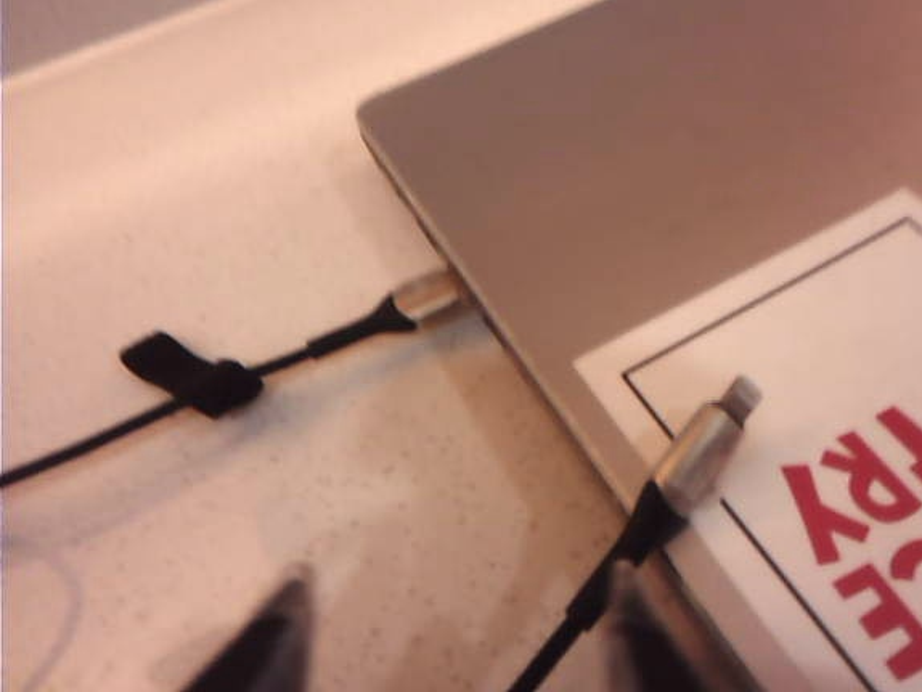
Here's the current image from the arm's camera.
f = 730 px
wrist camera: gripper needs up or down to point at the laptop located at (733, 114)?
up

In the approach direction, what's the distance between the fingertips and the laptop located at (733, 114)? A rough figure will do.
0.14m

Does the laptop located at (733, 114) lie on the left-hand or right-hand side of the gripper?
right

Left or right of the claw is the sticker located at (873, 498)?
right

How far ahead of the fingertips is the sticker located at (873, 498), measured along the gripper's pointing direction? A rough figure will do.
0.03m

